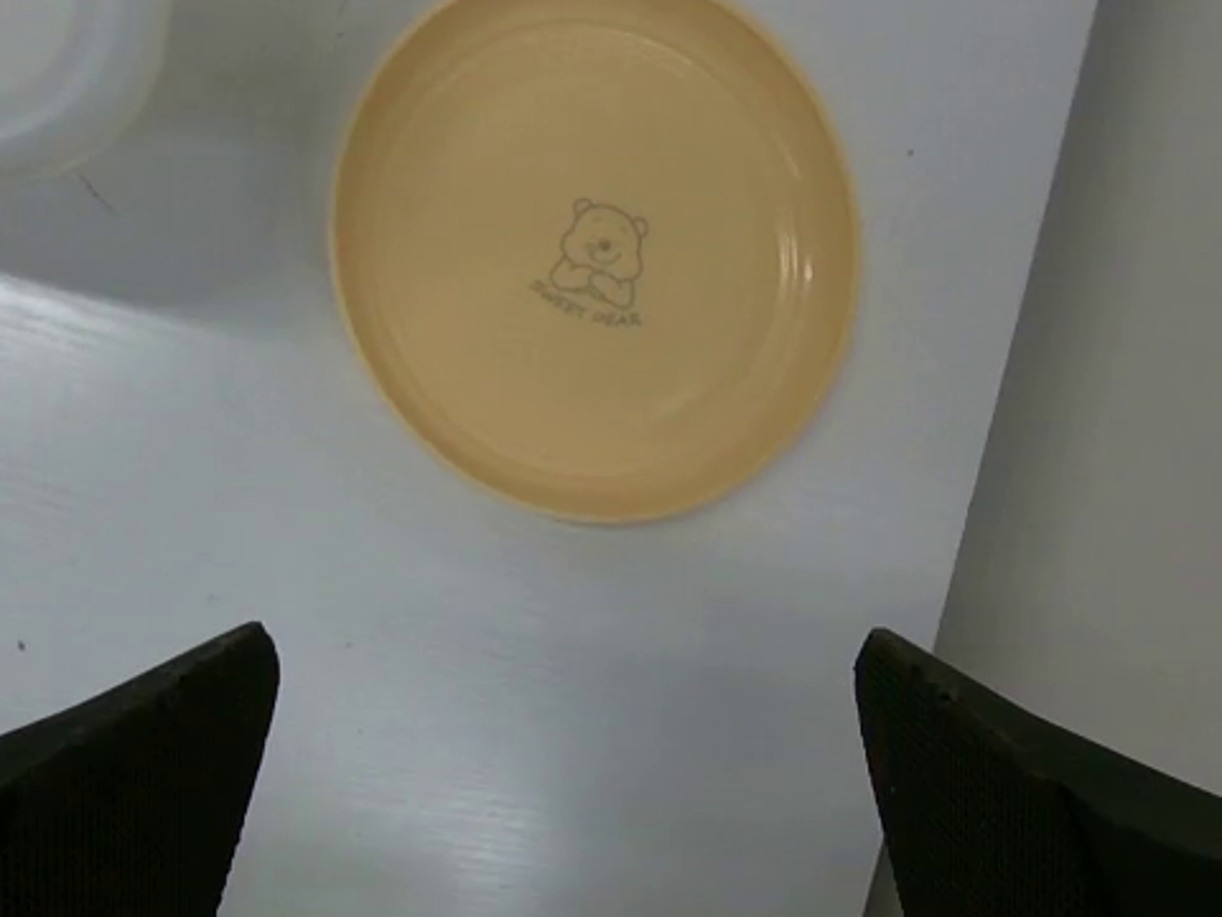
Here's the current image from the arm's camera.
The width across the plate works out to 200 mm.
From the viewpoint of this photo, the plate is 374 mm away.
